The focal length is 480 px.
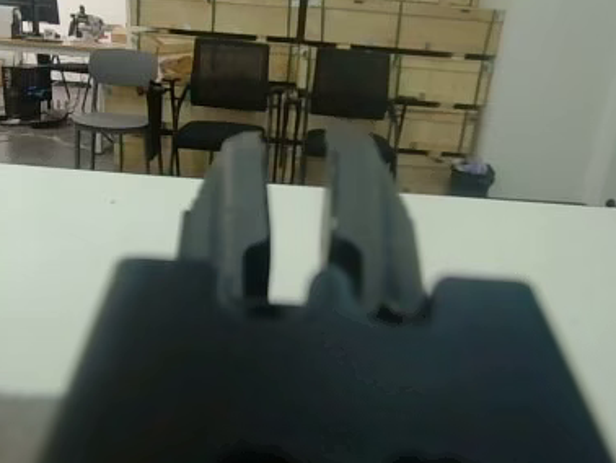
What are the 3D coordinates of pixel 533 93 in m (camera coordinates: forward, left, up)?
(2.420, -1.146, 0.700)

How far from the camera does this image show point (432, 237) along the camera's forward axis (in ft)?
1.683

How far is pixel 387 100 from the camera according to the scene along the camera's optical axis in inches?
97.91

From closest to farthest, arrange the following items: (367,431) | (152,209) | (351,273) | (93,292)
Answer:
(367,431) → (351,273) → (93,292) → (152,209)

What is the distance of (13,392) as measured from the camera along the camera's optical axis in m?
0.264

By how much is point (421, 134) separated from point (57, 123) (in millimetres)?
2897

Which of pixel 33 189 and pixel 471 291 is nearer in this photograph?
pixel 471 291

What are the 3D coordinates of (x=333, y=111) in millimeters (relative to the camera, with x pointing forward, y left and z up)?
(2513, -135, 638)

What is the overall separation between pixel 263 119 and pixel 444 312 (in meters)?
2.680

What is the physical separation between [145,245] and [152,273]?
404 millimetres

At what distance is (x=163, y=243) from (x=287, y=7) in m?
2.487

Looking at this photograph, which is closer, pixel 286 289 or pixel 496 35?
pixel 286 289

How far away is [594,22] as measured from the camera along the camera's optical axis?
7.293ft

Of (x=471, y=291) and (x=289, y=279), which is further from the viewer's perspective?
(x=289, y=279)

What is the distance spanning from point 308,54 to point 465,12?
0.855 metres

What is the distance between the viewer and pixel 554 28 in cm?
226.7

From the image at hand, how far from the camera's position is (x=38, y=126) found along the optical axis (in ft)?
12.266

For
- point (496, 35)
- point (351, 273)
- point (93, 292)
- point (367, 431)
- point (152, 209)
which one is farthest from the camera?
point (496, 35)

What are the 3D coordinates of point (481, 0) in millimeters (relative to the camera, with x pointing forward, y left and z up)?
(2511, -939, 1244)

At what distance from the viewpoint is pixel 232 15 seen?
8.619 ft

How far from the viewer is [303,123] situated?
8.478ft

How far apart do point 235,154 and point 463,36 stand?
8.920 ft

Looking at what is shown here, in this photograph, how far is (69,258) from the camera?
406mm
